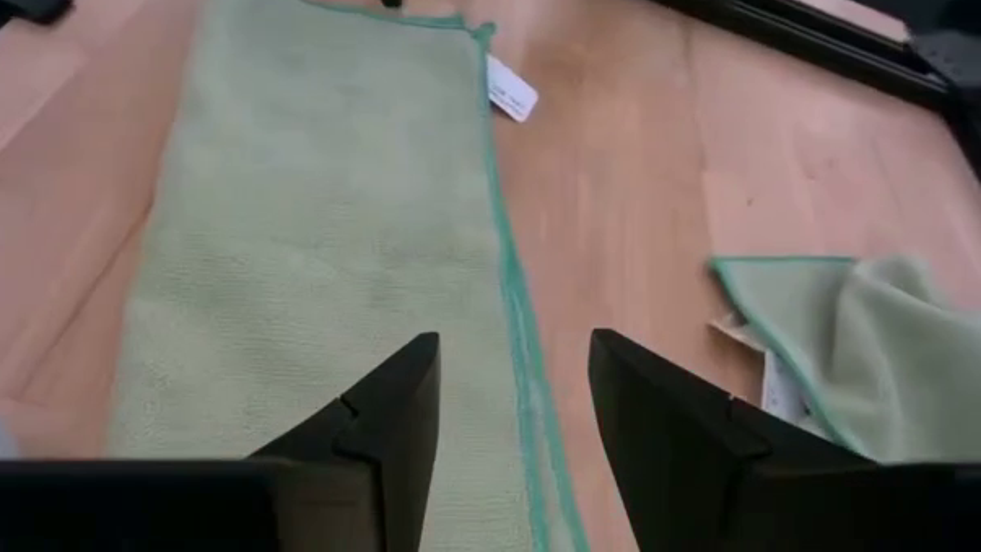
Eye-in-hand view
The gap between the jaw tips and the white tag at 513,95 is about 277 millimeters.
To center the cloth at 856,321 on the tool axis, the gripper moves 208 millimeters to the right and 79 millimeters down.
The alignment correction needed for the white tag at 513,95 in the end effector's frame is 22 millimeters to the right and 35 millimeters up.
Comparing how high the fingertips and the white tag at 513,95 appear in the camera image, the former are lower.
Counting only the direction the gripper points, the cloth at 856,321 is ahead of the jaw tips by 166 millimeters.
